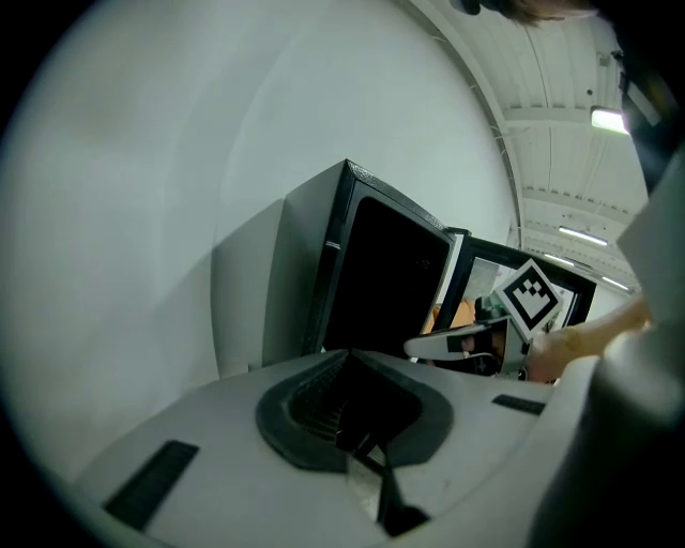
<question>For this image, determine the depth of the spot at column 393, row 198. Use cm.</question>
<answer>23.1 centimeters</answer>
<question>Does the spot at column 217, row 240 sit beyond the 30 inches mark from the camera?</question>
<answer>Nope</answer>
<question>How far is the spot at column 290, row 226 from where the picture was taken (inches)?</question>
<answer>13.8 inches</answer>
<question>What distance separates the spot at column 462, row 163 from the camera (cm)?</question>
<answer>91.8 centimeters</answer>
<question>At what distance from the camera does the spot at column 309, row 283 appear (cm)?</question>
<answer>22.2 centimeters</answer>
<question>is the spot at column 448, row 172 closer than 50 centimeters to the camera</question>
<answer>Nope</answer>
